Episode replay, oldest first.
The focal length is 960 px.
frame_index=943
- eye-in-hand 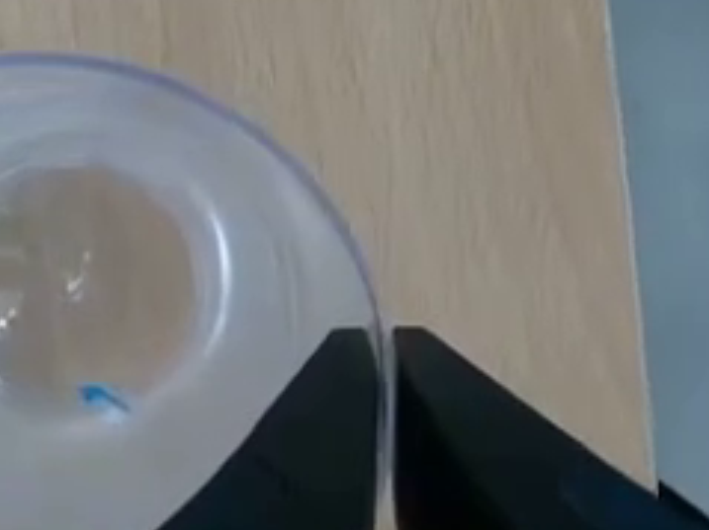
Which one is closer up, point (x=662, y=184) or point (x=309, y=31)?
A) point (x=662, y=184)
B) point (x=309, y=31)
B) point (x=309, y=31)
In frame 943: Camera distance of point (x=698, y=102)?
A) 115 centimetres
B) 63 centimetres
A) 115 centimetres
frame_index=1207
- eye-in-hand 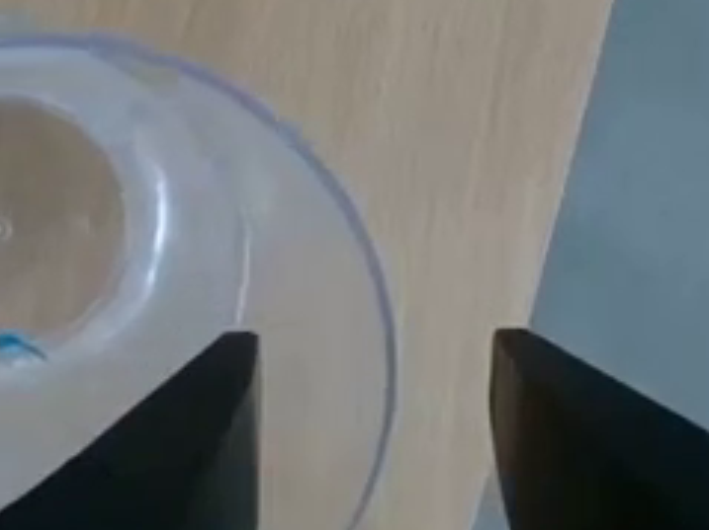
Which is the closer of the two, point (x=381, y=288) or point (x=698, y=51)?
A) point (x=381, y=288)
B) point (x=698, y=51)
A) point (x=381, y=288)
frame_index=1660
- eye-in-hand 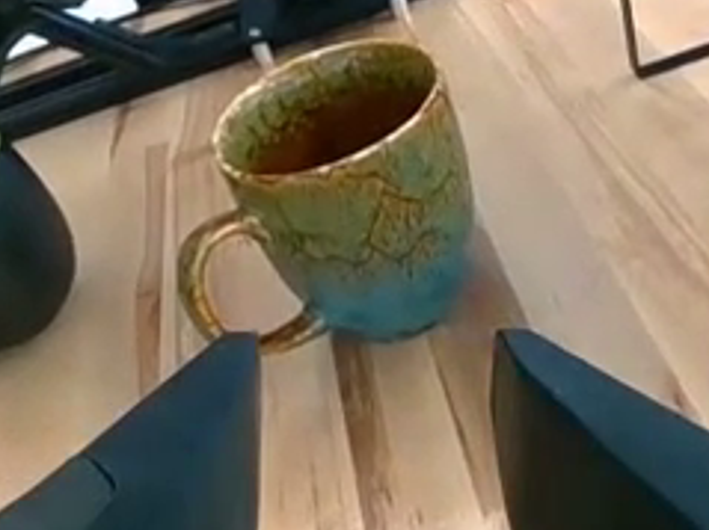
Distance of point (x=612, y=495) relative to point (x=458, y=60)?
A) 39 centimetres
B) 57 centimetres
B) 57 centimetres
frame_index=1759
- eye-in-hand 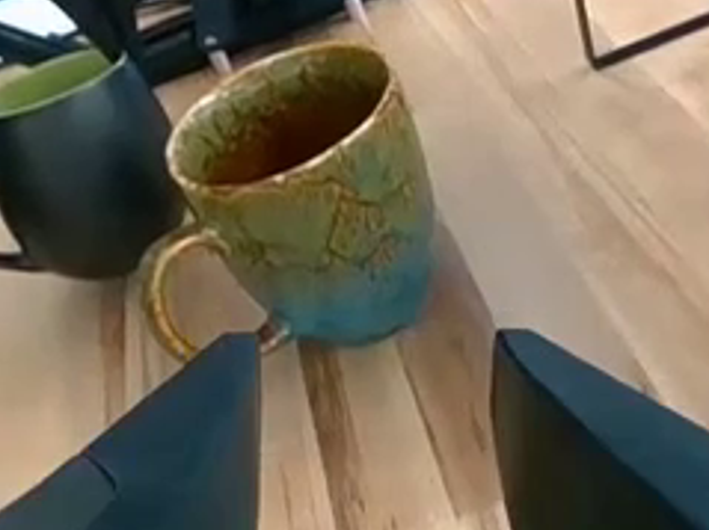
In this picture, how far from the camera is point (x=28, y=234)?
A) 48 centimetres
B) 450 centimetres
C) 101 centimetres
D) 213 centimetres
A) 48 centimetres
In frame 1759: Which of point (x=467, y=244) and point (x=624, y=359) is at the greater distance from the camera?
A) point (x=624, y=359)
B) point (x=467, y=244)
B) point (x=467, y=244)
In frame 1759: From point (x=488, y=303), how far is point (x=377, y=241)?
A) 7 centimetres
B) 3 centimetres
A) 7 centimetres
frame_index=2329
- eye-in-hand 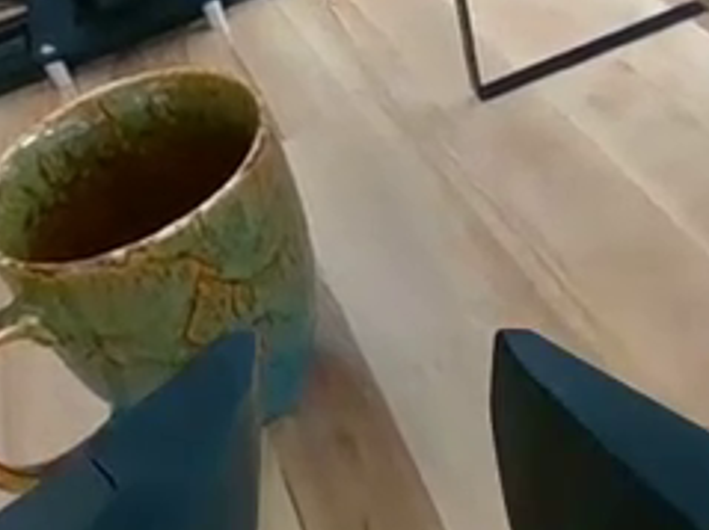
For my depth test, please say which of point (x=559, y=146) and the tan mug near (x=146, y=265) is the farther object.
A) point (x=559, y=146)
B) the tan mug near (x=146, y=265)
A) point (x=559, y=146)
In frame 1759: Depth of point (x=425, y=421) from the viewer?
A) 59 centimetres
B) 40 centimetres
B) 40 centimetres
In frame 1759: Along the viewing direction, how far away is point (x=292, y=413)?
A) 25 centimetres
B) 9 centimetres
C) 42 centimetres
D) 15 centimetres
C) 42 centimetres
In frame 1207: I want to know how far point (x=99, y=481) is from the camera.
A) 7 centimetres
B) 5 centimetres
A) 7 centimetres
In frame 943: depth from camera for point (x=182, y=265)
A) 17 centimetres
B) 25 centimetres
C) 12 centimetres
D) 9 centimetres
A) 17 centimetres
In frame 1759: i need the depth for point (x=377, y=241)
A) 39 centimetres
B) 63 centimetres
A) 39 centimetres
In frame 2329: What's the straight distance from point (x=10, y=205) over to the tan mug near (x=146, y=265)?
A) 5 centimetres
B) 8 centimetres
B) 8 centimetres
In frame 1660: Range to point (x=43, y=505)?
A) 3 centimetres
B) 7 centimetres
B) 7 centimetres
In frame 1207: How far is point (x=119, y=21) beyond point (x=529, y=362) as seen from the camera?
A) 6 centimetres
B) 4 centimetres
A) 6 centimetres
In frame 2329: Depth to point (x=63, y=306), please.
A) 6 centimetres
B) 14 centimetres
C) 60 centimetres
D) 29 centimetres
D) 29 centimetres
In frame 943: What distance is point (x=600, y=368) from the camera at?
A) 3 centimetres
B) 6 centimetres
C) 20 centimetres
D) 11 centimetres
C) 20 centimetres
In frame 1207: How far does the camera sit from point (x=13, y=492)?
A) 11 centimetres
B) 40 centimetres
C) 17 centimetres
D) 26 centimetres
C) 17 centimetres
